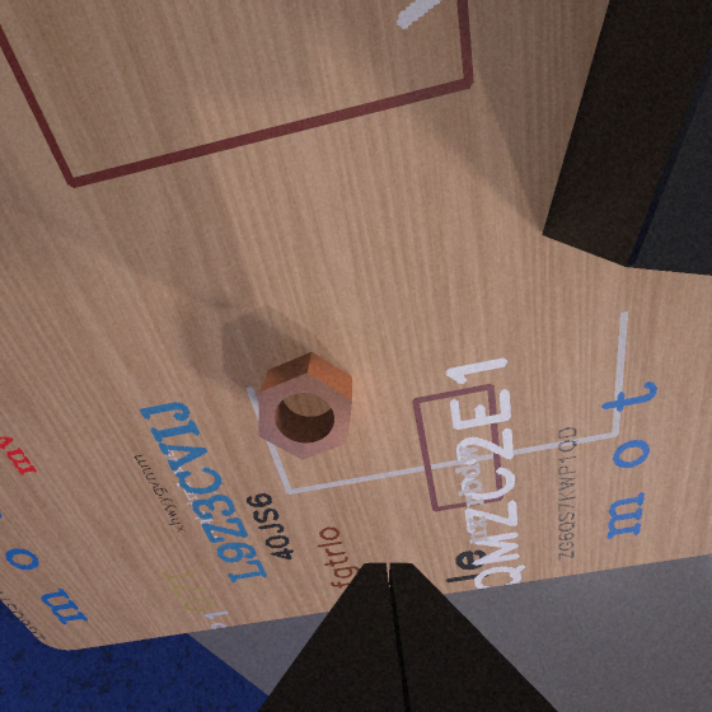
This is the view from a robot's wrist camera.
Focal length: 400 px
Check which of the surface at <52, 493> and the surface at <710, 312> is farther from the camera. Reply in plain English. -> The surface at <52, 493>, by depth.
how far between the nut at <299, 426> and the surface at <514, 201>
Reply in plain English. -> 0.087 metres or so.
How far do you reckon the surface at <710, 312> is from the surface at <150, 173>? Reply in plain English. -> Around 0.157 metres.
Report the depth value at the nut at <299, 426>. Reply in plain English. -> The camera is 0.125 metres from the nut at <299, 426>.
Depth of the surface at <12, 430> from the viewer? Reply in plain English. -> Maybe 0.131 metres.
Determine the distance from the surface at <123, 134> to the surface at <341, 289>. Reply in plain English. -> About 0.063 metres apart.
